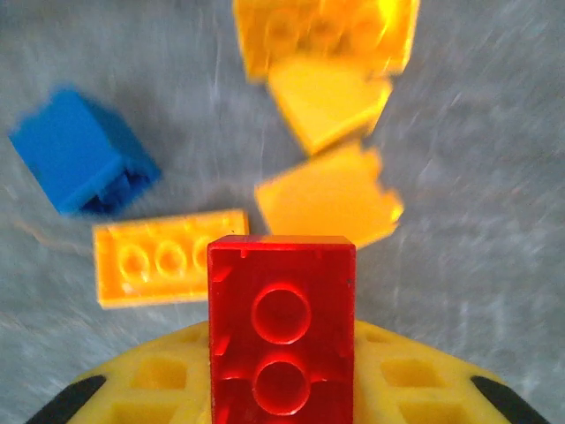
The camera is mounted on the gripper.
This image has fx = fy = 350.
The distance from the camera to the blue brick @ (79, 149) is 12.6 cm.
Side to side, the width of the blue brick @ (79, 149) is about 4.3 cm.
